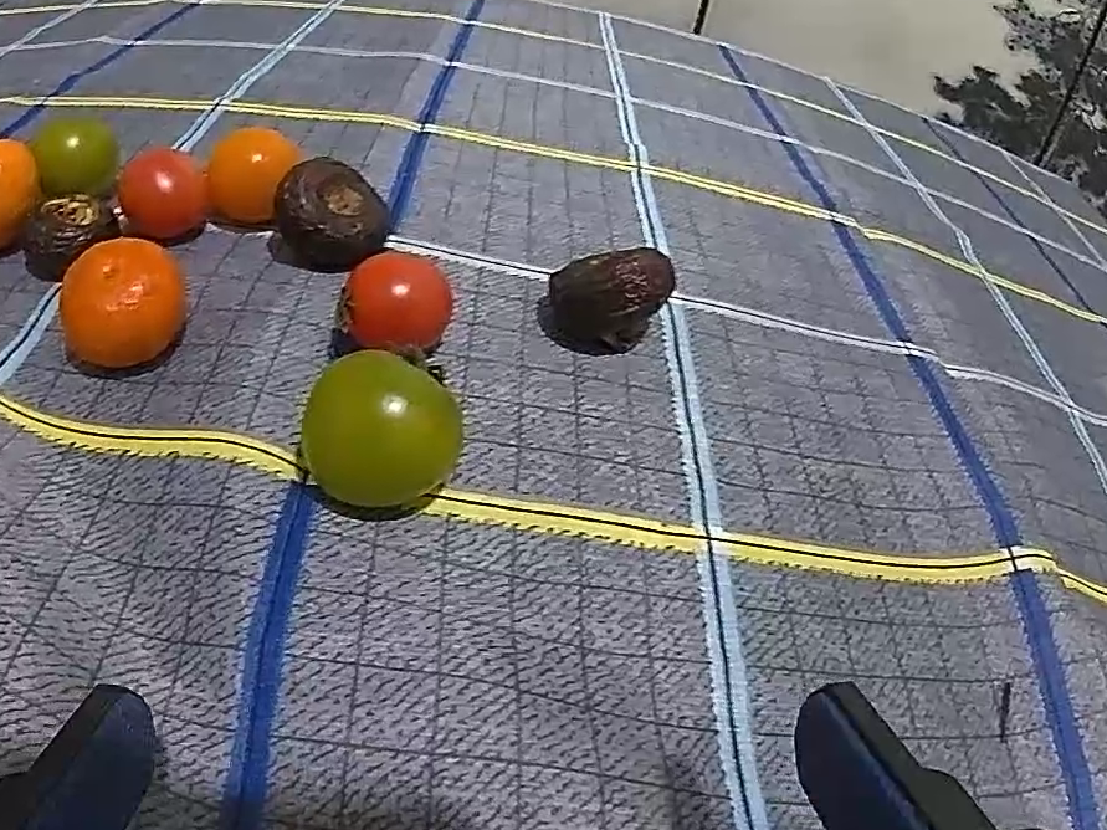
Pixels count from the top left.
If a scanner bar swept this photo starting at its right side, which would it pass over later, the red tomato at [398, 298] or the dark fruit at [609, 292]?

The red tomato

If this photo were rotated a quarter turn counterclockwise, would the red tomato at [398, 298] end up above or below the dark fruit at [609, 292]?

Below

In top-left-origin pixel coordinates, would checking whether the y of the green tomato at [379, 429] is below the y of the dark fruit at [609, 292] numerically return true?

No

